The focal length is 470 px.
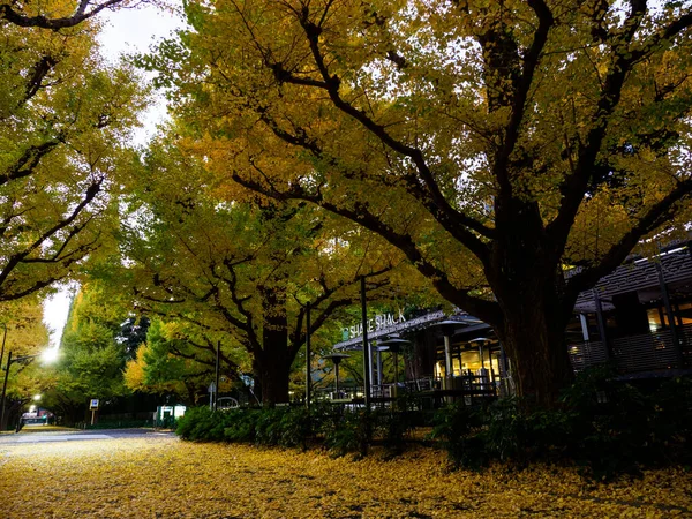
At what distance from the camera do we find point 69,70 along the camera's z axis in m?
11.0

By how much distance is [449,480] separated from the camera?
20.3 ft

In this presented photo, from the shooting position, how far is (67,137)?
36.0 feet

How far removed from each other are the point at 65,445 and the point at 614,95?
19.2 metres

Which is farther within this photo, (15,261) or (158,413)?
(158,413)

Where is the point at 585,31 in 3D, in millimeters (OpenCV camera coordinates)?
(3002, -2857, 5945)

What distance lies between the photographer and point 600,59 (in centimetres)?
674

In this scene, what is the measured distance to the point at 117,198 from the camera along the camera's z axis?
1336 centimetres

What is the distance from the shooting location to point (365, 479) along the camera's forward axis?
679 cm

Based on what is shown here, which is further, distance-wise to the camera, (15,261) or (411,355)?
(411,355)

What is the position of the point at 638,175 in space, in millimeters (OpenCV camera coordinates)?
(5725, -1637, 9281)

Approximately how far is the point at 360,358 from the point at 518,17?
25706mm

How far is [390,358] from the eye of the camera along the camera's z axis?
98.0ft

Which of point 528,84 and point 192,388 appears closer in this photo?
point 528,84

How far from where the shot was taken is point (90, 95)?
10.9 metres

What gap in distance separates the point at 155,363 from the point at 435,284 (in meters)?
25.3

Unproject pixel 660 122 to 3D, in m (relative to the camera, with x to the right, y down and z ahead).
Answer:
(3.99, -1.74, 6.02)

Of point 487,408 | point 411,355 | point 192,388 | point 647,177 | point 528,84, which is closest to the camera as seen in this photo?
point 528,84

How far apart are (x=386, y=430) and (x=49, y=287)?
11728mm

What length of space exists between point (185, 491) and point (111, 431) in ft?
90.7

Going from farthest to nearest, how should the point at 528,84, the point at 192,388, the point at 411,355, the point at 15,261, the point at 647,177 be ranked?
the point at 192,388 → the point at 411,355 → the point at 15,261 → the point at 647,177 → the point at 528,84

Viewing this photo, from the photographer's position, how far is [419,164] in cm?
671

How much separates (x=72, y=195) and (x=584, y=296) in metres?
15.5
